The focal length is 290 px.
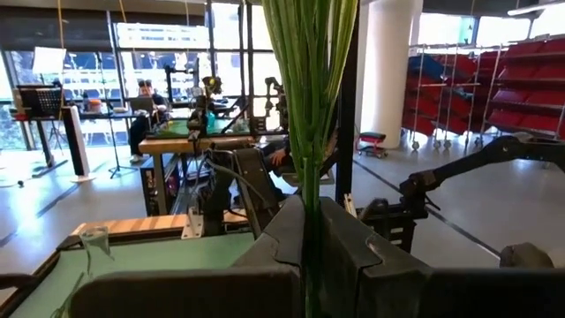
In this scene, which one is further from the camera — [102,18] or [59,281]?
[102,18]

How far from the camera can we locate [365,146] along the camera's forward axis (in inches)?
178.87

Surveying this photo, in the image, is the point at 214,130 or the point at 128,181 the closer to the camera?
the point at 214,130

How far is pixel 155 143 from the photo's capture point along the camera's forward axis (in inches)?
73.58

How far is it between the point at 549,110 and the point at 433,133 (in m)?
1.370

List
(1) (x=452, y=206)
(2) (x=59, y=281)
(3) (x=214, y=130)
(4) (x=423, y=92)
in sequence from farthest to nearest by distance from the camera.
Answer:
(4) (x=423, y=92) → (1) (x=452, y=206) → (3) (x=214, y=130) → (2) (x=59, y=281)

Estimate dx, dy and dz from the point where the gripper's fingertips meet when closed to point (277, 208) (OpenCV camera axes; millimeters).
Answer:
(-21, 45, 289)

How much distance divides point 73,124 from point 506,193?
4792mm

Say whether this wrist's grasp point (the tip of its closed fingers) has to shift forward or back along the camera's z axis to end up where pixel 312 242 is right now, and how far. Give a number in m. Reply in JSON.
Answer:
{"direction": "back", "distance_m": 0.024}

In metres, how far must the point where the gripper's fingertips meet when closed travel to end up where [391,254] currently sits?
0.049

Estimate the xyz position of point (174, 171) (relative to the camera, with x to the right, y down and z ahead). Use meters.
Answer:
(-1.013, 0.093, 2.604)

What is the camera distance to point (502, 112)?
3852 mm

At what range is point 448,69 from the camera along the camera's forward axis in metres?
4.166

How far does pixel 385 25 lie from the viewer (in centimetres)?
393.8

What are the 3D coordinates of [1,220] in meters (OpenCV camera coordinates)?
(-2.487, 0.514, 2.482)

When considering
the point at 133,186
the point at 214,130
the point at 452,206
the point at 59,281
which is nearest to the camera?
the point at 59,281

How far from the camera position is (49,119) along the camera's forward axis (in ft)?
10.546

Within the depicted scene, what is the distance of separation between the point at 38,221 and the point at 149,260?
8.463 feet

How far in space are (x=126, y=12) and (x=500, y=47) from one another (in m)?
4.995

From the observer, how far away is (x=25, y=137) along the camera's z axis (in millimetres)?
3711

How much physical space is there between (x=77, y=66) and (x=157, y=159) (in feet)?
9.355

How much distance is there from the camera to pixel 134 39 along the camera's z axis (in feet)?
12.608

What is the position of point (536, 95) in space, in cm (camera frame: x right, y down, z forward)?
(305.3, -80.0, 344.0)

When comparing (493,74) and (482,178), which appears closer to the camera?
(482,178)

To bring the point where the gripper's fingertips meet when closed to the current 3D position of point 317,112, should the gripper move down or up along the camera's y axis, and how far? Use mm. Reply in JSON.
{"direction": "up", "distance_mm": 35}

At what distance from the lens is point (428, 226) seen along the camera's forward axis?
7.869ft

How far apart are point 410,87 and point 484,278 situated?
4890mm
